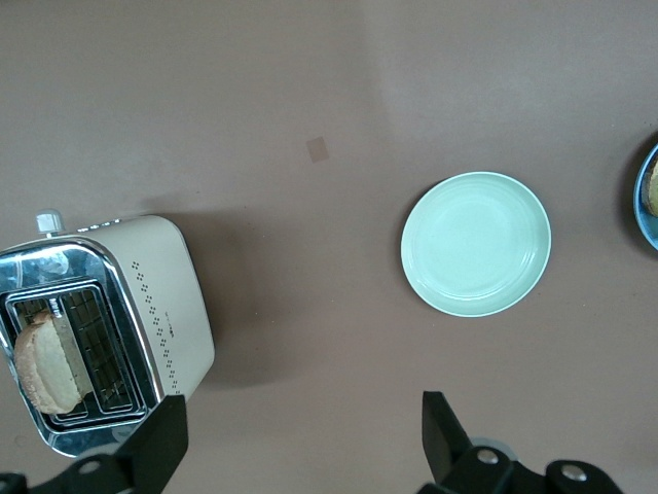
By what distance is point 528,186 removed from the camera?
0.536 metres

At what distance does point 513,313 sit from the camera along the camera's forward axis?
1.890 ft

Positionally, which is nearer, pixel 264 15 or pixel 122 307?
pixel 122 307

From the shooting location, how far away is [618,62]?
1.631 ft

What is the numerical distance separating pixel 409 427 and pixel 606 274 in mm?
367

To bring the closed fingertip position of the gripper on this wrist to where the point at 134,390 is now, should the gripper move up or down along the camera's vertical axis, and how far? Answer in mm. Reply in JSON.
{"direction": "down", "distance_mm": 88}

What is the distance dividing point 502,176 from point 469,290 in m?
0.162

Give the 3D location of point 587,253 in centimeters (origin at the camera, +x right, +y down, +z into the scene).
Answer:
(35.7, 0.3, 55.2)

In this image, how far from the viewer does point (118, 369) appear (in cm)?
43.9

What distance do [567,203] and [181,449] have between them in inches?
22.10

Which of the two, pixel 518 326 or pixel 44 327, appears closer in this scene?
pixel 44 327

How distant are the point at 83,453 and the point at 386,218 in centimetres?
45.8

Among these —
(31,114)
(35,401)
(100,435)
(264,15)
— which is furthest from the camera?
(31,114)

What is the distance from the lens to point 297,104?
52.4cm

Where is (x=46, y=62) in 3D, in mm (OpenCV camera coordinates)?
(-379, -251, 525)

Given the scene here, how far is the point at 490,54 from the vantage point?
19.74 inches

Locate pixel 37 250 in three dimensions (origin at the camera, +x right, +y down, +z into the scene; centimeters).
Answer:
(-29.1, -0.1, 39.0)

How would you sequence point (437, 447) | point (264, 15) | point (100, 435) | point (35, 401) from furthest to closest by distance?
point (264, 15)
point (100, 435)
point (35, 401)
point (437, 447)

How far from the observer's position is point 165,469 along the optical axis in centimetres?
13.0

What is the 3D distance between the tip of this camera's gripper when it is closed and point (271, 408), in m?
0.507

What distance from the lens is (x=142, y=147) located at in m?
0.545

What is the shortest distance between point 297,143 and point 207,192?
144 millimetres

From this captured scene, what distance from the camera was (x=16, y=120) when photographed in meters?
0.544

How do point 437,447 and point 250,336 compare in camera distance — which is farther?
point 250,336

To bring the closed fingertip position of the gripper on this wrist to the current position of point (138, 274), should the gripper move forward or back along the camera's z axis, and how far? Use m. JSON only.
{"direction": "forward", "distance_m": 0.263}

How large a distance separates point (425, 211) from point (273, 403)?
376 millimetres

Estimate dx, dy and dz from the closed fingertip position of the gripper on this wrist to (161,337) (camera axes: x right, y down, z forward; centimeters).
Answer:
(-18.1, 3.4, 28.1)
